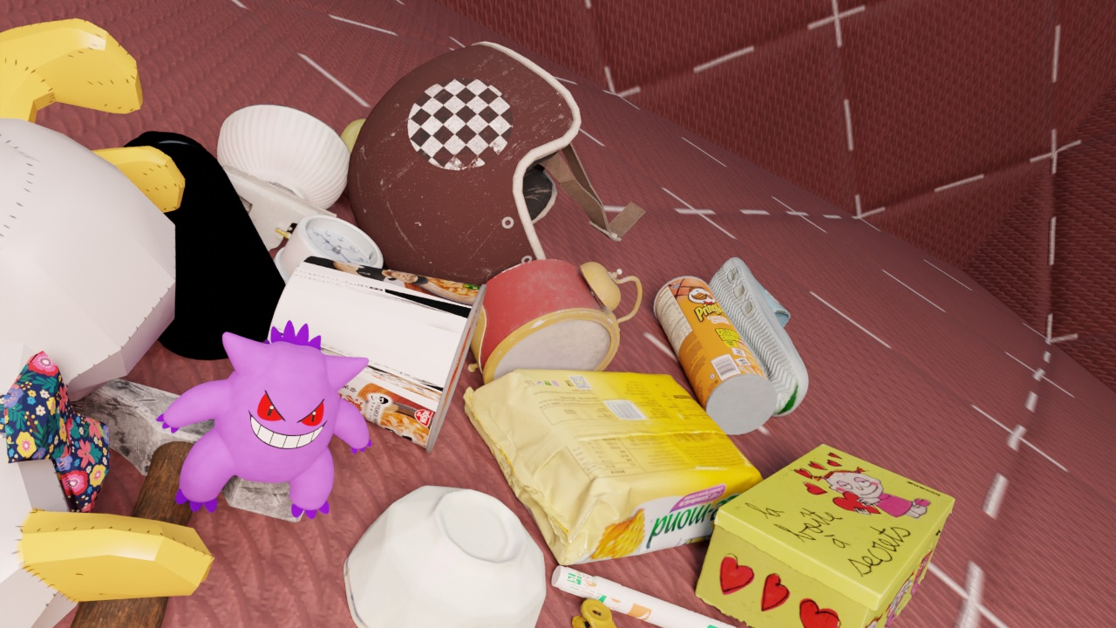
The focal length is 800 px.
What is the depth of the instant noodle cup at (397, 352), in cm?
55.8
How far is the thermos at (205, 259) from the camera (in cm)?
58.1
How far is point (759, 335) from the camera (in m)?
0.942
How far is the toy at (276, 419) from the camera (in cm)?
40.3
